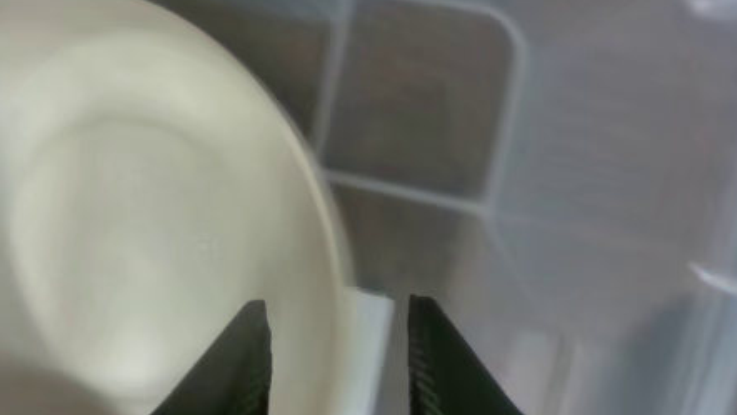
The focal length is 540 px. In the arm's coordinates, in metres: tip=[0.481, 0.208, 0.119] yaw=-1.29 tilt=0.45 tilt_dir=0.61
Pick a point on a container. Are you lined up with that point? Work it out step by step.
Container: at (536, 14)
Spot straight below the gripper: (373, 217)
Error right in the picture ≈ 0.061 m
Error up in the picture ≈ 0.079 m
Picture right, in the arm's axes = (cos(yaw), sin(yaw)) = (cos(-1.29), sin(-1.29)) = (0.277, -0.961)
Picture up, in the arm's axes = (-sin(yaw), cos(yaw)) = (0.961, 0.277)
Move = error right × picture right + error up × picture up = 0.061 × (0.277, -0.961) + 0.079 × (0.961, 0.277) = (0.093, -0.037) m
New position = tip + move = (0.481, 0.208) + (0.093, -0.037) = (0.574, 0.171) m
Length of the move = √(0.093² + (-0.037)²) = 0.100 m
Lined up (within 0.02 m)? 0.100 ≥ 0.02, so no
